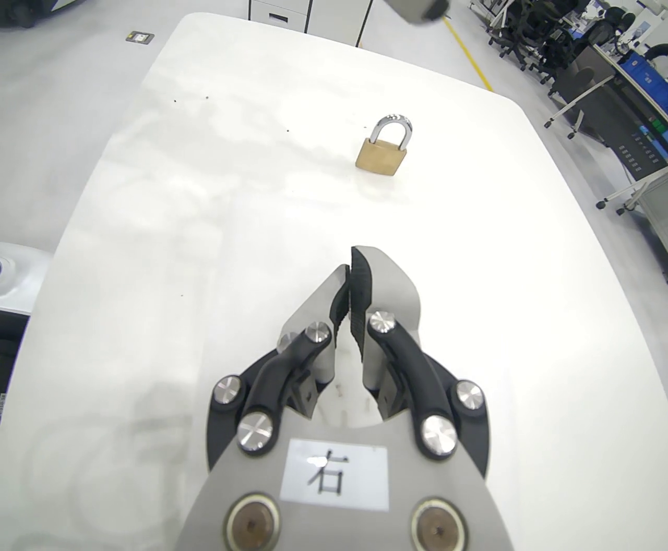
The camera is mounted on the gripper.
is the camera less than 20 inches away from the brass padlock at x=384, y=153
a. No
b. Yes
b. Yes
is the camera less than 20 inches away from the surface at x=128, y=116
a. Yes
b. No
a. Yes
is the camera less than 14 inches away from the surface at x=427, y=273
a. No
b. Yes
b. Yes
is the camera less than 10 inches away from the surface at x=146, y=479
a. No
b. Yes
b. Yes
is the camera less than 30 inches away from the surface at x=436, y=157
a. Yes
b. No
a. Yes
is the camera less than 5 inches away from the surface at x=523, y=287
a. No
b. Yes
a. No
